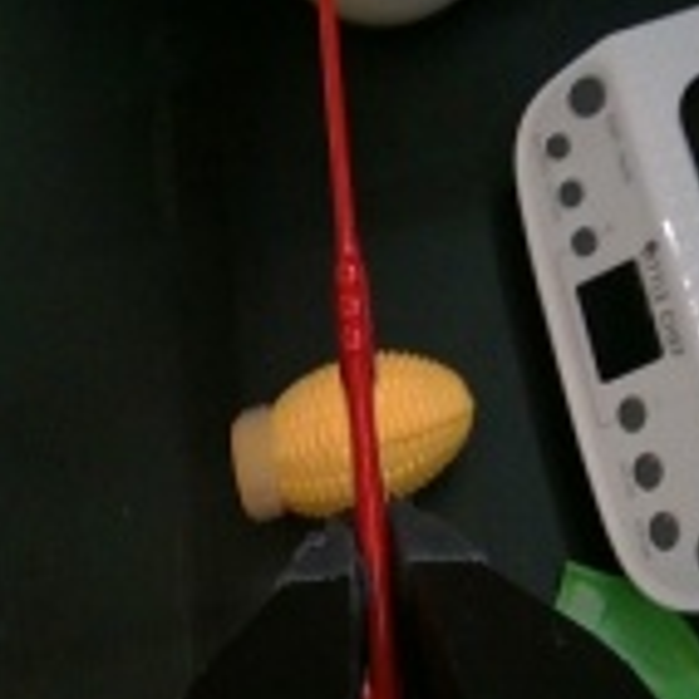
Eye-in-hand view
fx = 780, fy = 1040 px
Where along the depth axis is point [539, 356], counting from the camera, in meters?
0.289

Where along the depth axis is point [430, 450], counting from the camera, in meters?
0.258

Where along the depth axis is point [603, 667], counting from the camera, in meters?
0.085

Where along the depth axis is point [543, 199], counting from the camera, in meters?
0.285

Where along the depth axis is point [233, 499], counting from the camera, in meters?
0.281

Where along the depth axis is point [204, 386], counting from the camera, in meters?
0.298

